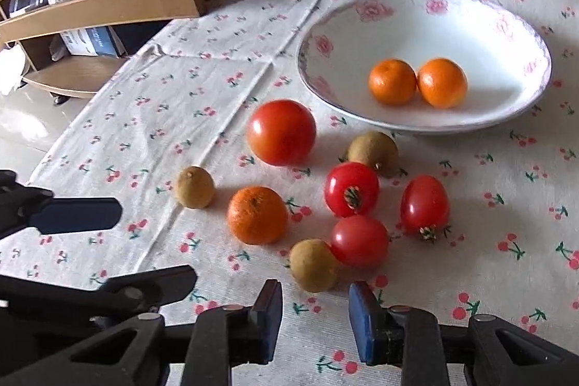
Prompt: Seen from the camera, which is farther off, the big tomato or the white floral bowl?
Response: the white floral bowl

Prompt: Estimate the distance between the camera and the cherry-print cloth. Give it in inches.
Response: 7.5 inches

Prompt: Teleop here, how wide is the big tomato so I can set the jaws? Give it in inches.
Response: 1.7 inches

